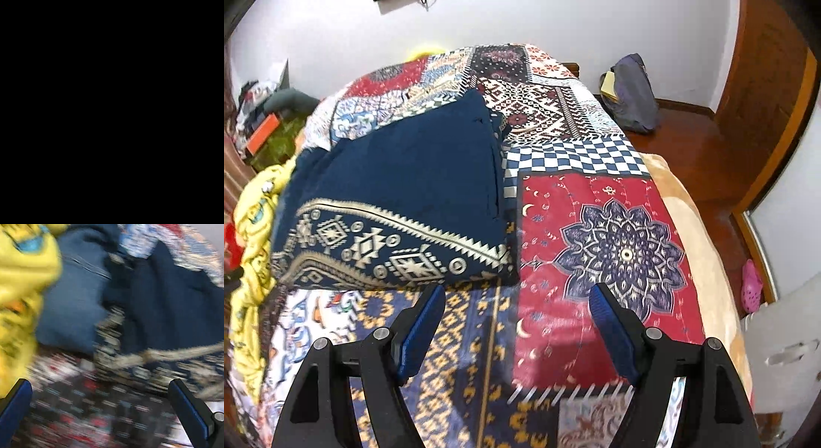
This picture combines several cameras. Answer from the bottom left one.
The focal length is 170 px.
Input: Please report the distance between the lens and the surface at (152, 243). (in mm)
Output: 409 millimetres
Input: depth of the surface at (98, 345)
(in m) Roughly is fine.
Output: 0.21 metres
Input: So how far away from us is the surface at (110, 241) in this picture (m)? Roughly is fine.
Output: 0.30 metres
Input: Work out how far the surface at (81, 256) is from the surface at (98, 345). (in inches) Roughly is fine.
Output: 6 inches
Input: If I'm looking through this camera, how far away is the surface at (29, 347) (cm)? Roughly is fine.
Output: 20 centimetres
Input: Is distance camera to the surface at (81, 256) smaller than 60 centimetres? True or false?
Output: true
